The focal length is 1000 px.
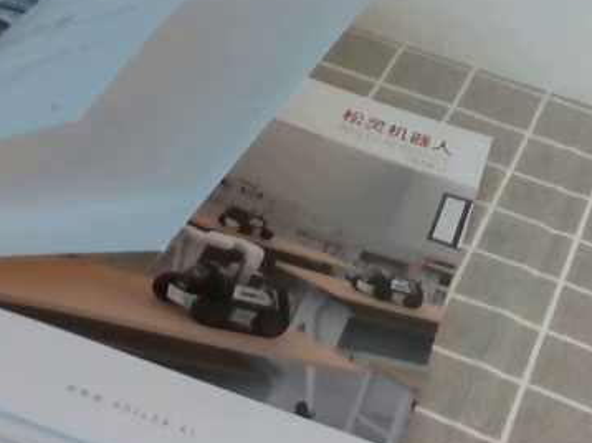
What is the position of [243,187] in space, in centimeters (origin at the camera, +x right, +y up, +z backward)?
(-2.7, 1.7, -51.3)

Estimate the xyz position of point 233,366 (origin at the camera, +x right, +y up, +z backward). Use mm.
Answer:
(-26, -61, -422)

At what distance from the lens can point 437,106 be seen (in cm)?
60.9

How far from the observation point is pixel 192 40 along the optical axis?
20.95 inches

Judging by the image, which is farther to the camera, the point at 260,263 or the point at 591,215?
the point at 591,215

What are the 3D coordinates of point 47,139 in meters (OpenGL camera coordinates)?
(-0.121, 0.040, -0.497)

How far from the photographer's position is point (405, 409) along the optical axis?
42.0 centimetres

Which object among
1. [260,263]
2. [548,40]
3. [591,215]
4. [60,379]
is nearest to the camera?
[60,379]

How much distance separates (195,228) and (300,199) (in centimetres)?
6.1

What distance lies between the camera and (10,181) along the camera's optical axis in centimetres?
47.5

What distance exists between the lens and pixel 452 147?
571mm

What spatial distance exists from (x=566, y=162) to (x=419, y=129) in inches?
3.48

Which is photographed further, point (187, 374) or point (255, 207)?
point (255, 207)

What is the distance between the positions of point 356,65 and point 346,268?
0.19m

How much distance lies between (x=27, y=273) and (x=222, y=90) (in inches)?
4.84

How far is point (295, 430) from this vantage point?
401 millimetres

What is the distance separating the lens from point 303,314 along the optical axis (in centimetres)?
45.1

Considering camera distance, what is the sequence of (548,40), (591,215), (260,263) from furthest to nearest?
(548,40) > (591,215) > (260,263)

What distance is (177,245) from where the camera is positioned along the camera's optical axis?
0.47 metres

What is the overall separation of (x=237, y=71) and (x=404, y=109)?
0.14m

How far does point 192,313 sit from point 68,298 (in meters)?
0.05

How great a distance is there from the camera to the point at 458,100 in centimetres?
61.8

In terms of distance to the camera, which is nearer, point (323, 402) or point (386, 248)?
point (323, 402)
